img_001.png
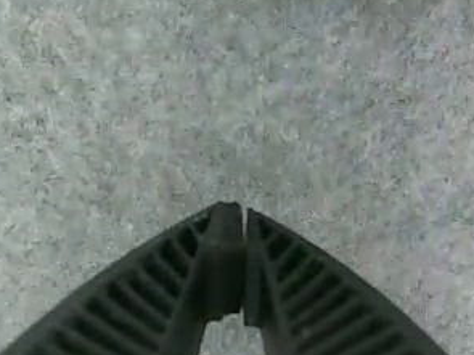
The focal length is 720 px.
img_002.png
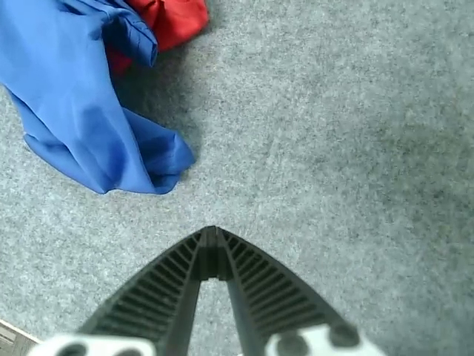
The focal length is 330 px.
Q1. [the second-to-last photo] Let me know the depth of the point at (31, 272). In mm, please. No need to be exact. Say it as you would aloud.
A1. two hundred fifty-four millimetres

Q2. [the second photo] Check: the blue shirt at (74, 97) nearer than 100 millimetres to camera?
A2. no

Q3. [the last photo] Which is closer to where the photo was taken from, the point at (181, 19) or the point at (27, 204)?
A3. the point at (181, 19)

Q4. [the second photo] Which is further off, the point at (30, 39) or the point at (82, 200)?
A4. the point at (82, 200)

